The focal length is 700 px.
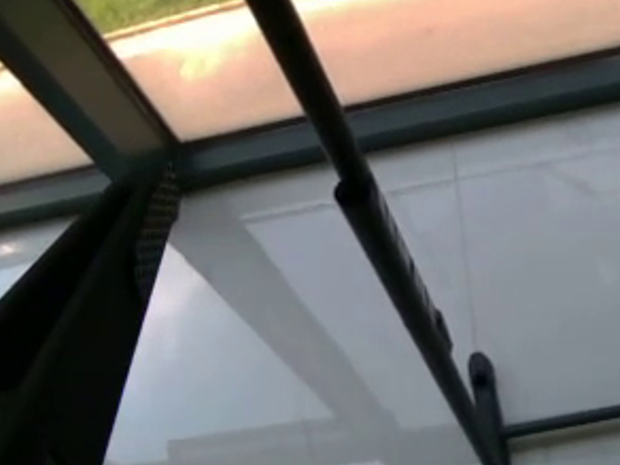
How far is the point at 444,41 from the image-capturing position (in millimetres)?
1214

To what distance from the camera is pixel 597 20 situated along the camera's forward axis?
3.766 feet

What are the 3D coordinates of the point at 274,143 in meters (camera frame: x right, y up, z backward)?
(-0.058, 0.159, -1.242)

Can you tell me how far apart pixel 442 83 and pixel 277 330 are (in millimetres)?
529

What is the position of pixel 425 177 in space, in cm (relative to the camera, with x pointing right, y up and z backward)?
(19.5, 9.2, -114.1)

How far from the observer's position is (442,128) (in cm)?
116.6

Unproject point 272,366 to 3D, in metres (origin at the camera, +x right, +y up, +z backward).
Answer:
(-0.050, -0.194, -1.039)

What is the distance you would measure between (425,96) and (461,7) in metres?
0.17

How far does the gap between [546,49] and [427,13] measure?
221mm

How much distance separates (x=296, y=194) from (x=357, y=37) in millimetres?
300

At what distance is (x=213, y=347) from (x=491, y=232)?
0.46 m

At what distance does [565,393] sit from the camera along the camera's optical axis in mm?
900

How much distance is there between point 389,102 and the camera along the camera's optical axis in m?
1.24

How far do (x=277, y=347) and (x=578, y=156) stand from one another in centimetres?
55.8

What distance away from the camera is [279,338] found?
41.72 inches

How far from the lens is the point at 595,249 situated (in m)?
0.98

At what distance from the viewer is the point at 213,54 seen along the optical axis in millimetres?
1212

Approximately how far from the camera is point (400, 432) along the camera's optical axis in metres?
0.94
